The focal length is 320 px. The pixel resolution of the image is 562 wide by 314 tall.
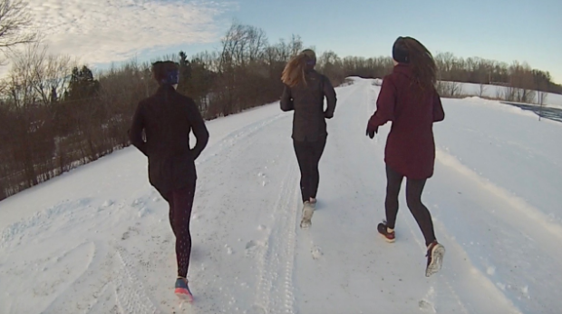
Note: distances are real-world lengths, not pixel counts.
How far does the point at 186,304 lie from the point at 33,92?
12599mm

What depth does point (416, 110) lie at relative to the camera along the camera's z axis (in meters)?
2.84

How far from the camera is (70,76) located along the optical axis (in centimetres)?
1748

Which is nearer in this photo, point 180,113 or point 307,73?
point 180,113

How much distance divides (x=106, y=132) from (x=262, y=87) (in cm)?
2039

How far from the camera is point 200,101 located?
74.0 feet

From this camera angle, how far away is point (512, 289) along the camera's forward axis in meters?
2.74

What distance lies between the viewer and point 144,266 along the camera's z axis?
3.21 metres

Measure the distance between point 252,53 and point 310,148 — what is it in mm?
46791

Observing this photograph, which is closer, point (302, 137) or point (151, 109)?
point (151, 109)

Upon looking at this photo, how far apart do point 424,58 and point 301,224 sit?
2267 millimetres

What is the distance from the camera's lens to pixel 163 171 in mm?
2617

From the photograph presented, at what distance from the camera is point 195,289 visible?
285 cm

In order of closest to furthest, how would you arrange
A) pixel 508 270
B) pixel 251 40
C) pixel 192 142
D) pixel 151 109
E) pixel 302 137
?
pixel 151 109 → pixel 508 270 → pixel 302 137 → pixel 192 142 → pixel 251 40

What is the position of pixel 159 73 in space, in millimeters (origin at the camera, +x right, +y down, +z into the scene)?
(-958, -664, 2547)

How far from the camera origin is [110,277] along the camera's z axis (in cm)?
306

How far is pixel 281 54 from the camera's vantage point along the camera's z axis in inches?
1962

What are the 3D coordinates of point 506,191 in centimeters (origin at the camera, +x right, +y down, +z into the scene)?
(337, 52, 481)

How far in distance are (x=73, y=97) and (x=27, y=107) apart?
2925 millimetres

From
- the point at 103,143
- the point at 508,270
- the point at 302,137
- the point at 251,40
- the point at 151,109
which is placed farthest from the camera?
the point at 251,40

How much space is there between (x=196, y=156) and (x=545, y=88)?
223ft

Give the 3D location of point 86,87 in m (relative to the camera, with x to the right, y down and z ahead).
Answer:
(-8.60, -3.07, 14.23)

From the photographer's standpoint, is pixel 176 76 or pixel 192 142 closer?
pixel 176 76
